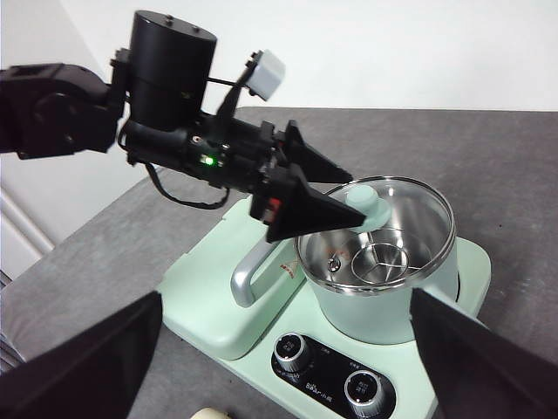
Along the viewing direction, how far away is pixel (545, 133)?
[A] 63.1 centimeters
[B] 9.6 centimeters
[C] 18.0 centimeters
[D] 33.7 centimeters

A

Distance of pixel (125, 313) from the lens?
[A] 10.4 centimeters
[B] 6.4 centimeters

A

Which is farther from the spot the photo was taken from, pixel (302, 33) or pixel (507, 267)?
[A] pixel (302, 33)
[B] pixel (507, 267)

A

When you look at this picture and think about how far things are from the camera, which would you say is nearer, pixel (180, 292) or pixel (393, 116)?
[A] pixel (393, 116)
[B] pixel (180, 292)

B

